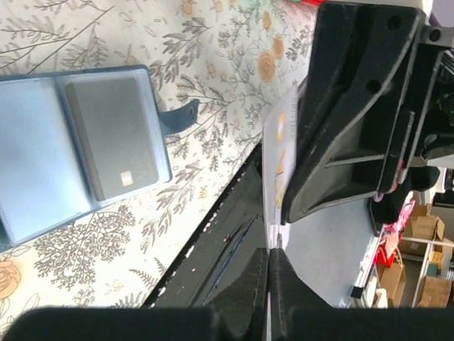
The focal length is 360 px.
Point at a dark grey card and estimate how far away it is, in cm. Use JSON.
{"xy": [105, 102], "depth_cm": 26.3}
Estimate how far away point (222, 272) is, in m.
0.426
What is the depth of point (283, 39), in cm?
48.9
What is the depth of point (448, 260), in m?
4.132
